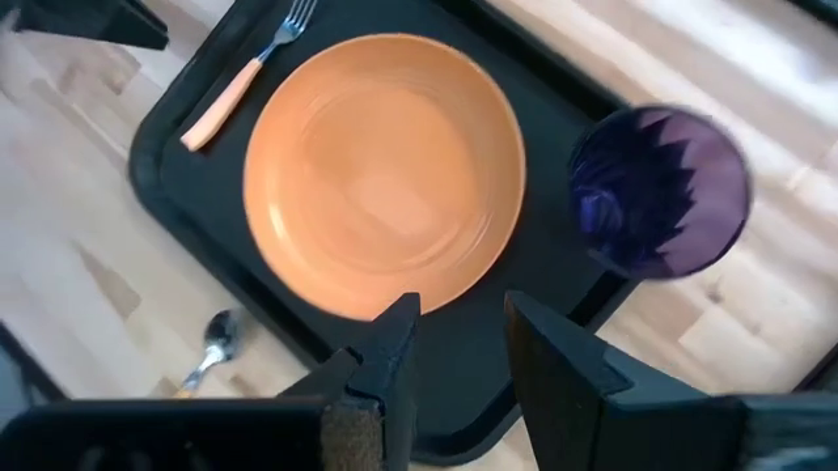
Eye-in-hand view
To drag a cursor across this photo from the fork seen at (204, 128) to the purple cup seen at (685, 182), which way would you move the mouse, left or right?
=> right
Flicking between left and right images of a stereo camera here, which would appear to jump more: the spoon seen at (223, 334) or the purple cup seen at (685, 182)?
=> the purple cup
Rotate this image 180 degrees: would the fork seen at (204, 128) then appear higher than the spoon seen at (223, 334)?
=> no
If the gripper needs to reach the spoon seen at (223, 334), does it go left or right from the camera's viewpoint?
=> left
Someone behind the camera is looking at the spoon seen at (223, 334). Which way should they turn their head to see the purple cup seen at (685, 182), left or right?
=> right
